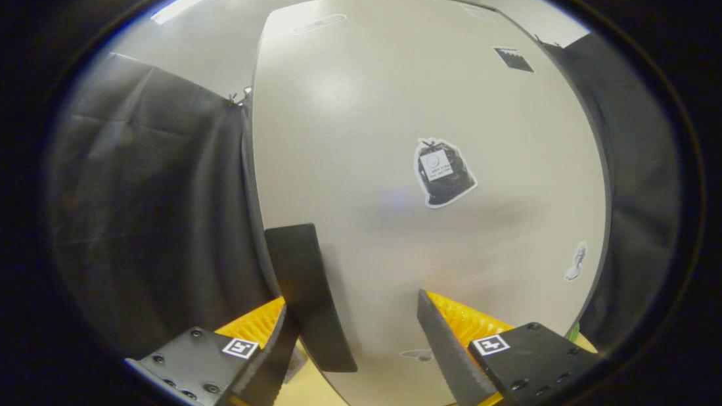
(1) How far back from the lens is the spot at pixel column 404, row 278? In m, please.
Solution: I'd say 0.149 m.
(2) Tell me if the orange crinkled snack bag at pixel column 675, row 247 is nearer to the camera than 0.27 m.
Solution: I can't answer that: there isn't an orange crinkled snack bag in the photo.
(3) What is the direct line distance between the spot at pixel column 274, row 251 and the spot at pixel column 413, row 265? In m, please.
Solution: It comes to 0.097 m.
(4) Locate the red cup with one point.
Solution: There isn't a red cup in this view.
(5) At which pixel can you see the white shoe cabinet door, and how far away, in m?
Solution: column 401, row 109, 0.155 m
